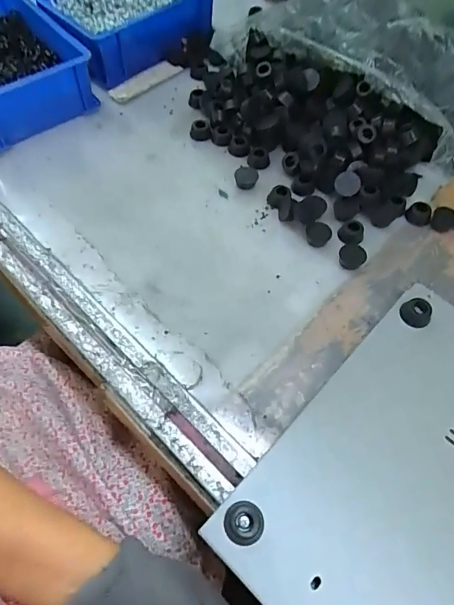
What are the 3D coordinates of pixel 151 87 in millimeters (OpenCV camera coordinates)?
(-94, -270, 530)

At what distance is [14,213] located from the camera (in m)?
0.417

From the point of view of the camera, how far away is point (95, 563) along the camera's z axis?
0.913 feet

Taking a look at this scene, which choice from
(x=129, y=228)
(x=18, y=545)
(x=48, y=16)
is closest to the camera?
(x=18, y=545)

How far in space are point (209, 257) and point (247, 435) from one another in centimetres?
17.1

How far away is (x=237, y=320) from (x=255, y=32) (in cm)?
36.4

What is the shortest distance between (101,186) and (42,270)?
0.387 feet

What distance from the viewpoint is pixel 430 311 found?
349mm

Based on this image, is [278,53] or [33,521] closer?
[33,521]

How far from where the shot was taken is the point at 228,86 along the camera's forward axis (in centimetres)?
48.8

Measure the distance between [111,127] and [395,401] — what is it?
0.424 metres

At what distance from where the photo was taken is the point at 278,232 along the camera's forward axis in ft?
1.383

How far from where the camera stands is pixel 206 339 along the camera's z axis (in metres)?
0.359

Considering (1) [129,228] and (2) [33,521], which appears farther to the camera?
(1) [129,228]

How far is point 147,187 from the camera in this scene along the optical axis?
45.5 cm

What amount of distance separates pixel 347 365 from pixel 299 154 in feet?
0.793

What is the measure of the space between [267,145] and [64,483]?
40.0 cm

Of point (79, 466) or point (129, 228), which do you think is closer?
point (79, 466)

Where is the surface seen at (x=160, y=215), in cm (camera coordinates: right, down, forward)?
(-6.9, -9.1, 43.9)

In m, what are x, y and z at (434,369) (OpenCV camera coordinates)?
(0.163, 0.053, 0.332)

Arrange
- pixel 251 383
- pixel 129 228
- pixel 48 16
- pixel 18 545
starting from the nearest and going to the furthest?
pixel 18 545, pixel 251 383, pixel 129 228, pixel 48 16

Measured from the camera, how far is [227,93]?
0.483 metres

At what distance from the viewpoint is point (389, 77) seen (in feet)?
1.419
